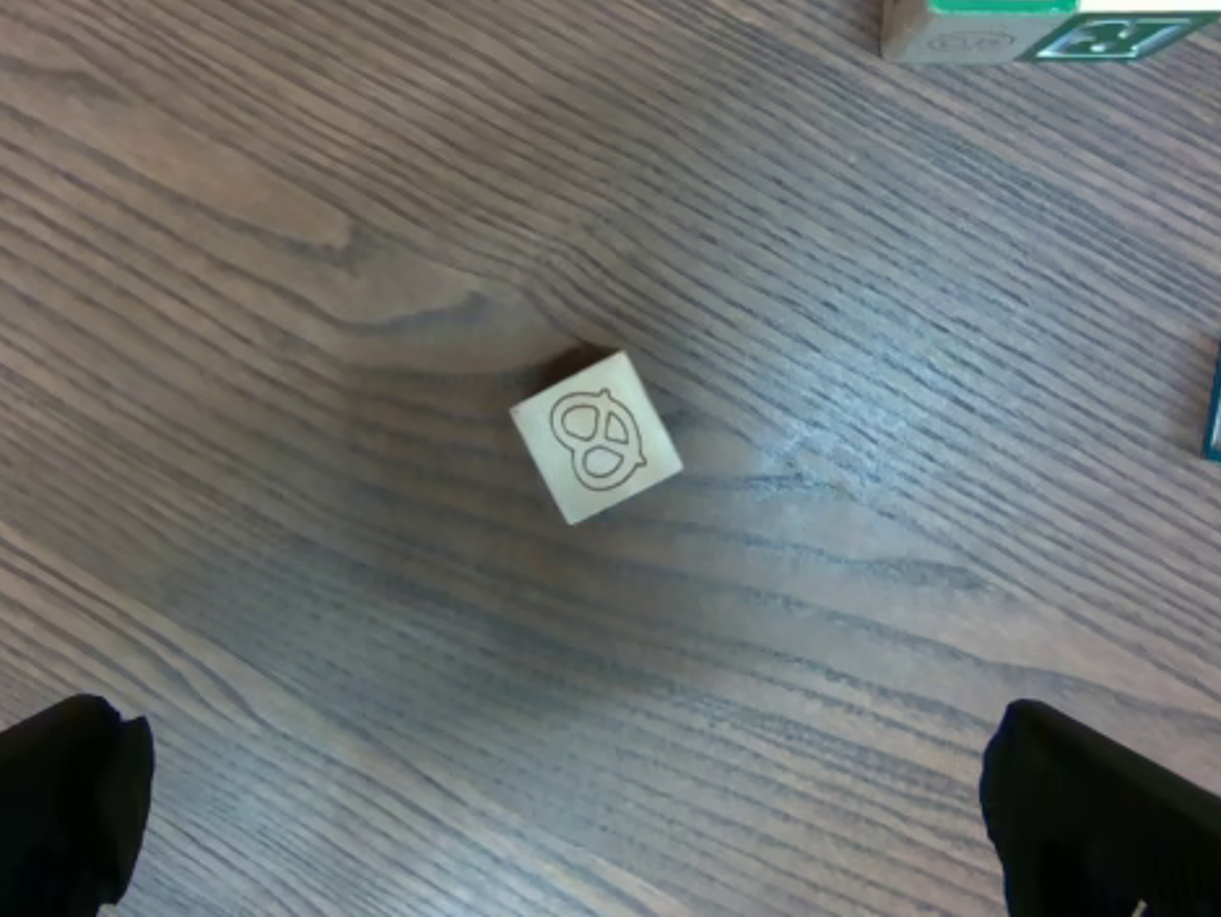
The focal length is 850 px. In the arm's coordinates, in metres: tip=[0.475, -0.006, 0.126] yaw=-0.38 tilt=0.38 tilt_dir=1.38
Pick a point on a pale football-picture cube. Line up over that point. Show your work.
Pale football-picture cube: pixel (593, 432)
Where the gripper would land: (566, 537)
Gap right in the image ≈ 0.007 m
Gap up in the image ≈ 0.031 m
Image right, in the arm's axes = (cos(yaw), sin(yaw)) = (cos(-0.38), sin(-0.38)) = (0.929, -0.371)
Image up, in the arm's axes = (-sin(yaw), cos(yaw)) = (0.371, 0.929)
Move = gap right × image right + gap up × image up = 0.007 × (0.929, -0.371) + 0.031 × (0.371, 0.929) = (0.018, 0.026) m
Goal = tip + move = (0.475, -0.006) + (0.018, 0.026) = (0.493, 0.020) m
Distance to move = √(0.018² + 0.026²) = 0.032 m
Already lined up (within 0.02 m)? 0.032 ≥ 0.02, so no
